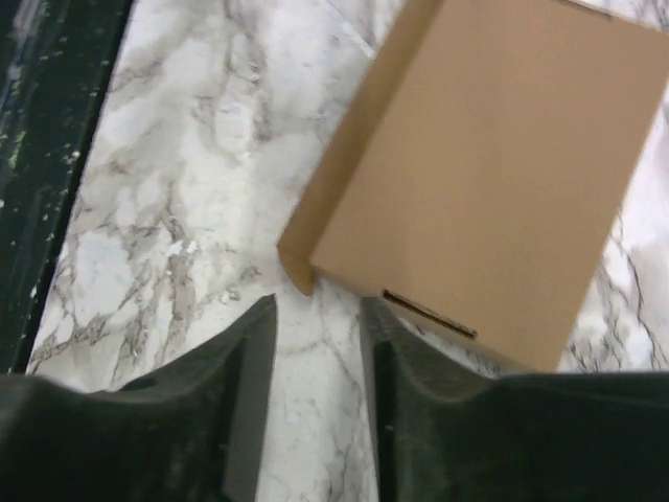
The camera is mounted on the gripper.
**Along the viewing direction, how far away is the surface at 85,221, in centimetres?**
I'd estimate 25.9 centimetres.

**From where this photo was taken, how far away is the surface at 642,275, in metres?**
The camera is 0.230 metres from the surface at 642,275.

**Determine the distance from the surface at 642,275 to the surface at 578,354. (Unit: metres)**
It's about 0.059 metres.

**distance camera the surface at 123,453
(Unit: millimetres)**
47 millimetres, roughly.

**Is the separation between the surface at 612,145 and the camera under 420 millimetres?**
Yep.

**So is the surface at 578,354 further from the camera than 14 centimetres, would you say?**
Yep.

